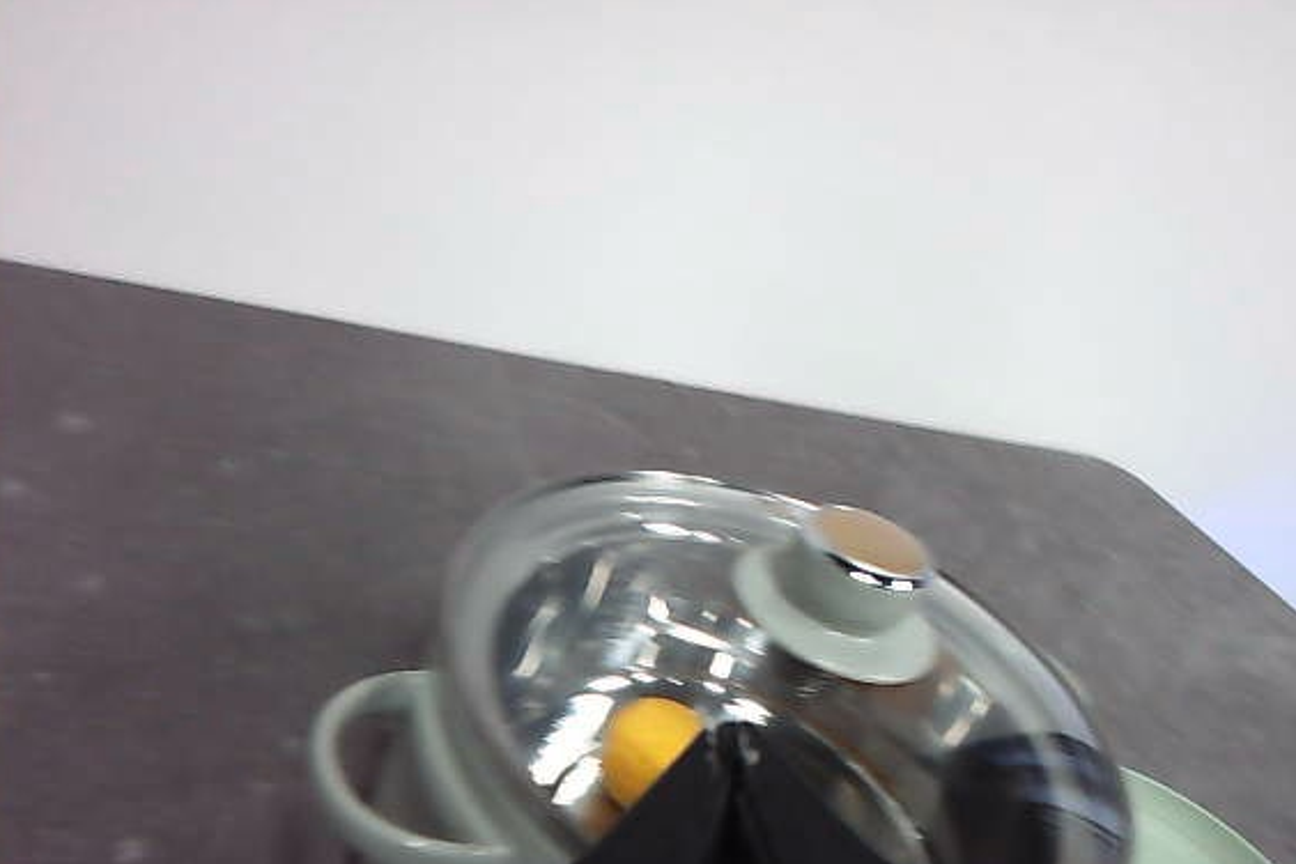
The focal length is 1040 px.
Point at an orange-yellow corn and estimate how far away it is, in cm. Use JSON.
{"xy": [649, 743], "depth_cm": 36.0}
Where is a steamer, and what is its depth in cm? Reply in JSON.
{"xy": [488, 764], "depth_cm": 27.7}
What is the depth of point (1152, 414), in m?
1.158
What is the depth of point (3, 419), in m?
0.545
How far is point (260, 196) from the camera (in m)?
0.724
